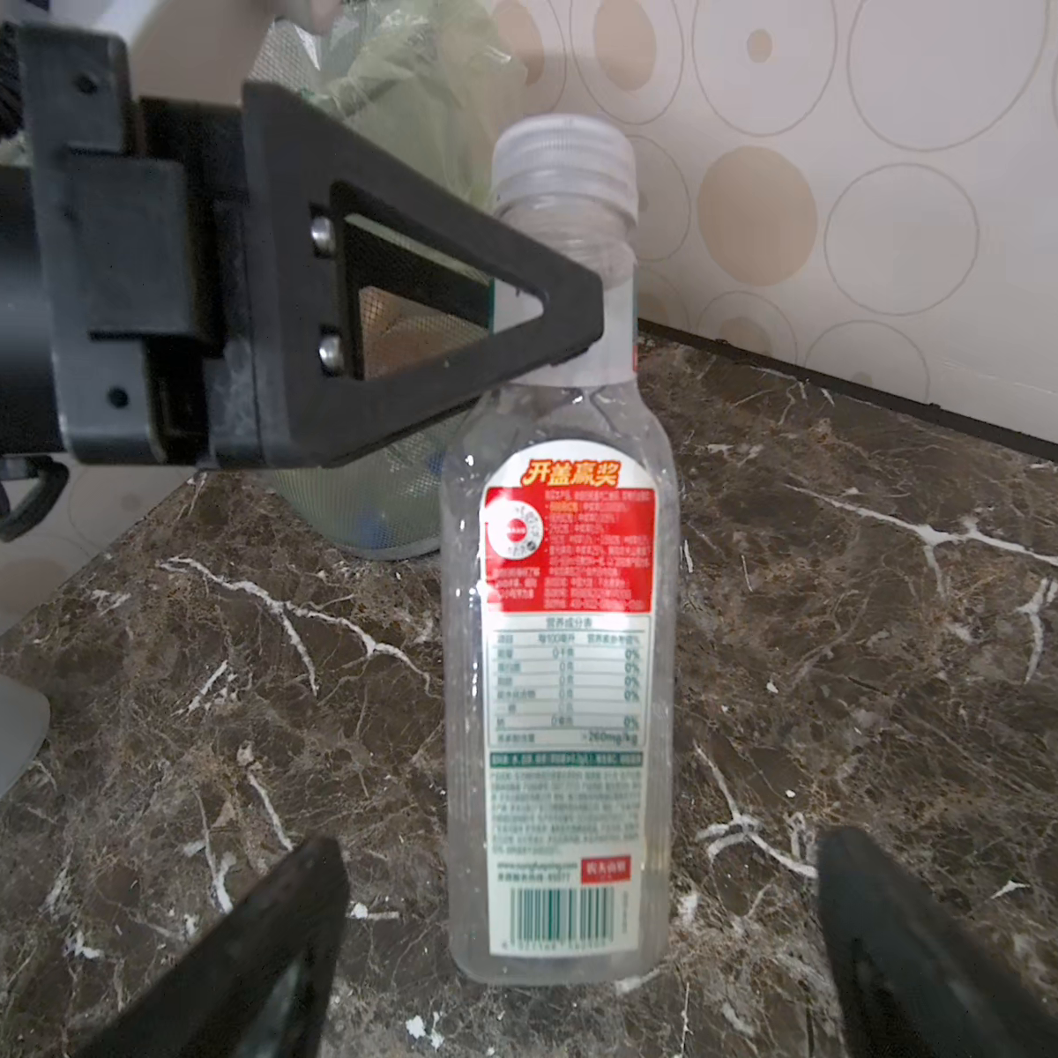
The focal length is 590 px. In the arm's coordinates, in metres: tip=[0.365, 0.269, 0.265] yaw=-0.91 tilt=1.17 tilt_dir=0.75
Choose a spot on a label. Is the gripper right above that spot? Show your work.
Label: at (568, 497)
Where the gripper would land: (635, 932)
Error right in the picture ≈ -0.003 m
Error up in the picture ≈ 0.072 m
Picture right, in the arm's axes = (cos(yaw), sin(yaw)) = (cos(-0.91), sin(-0.91)) = (0.614, -0.790)
Picture up, in the arm's axes = (-sin(yaw), cos(yaw)) = (0.790, 0.614)
Move = error right · picture right + error up · picture up = -0.003 · (0.614, -0.790) + 0.072 · (0.790, 0.614) = (0.055, 0.047) m
Goal = tip + move = (0.365, 0.269) + (0.055, 0.047) = (0.420, 0.316) m
Distance to move = √(0.055² + 0.047²) = 0.072 m
Lined up (within 0.02 m)? 0.072 ≥ 0.02, so no
